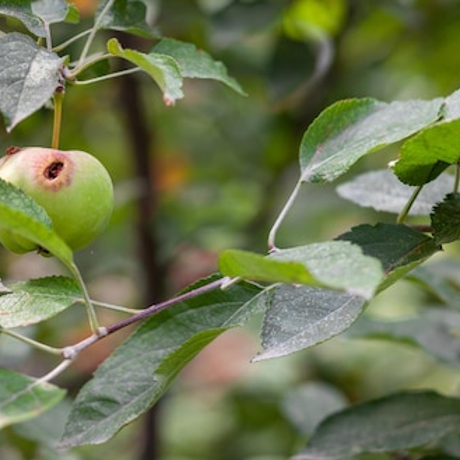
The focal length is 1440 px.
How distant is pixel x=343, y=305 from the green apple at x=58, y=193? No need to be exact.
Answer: ~110 millimeters
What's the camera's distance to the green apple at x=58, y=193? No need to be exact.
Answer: ~514 millimeters
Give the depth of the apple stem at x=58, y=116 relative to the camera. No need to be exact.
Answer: ~536 millimeters
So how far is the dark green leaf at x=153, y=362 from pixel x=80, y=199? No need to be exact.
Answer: ~71 millimeters
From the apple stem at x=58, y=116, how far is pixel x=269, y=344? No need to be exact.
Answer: ~114 millimeters
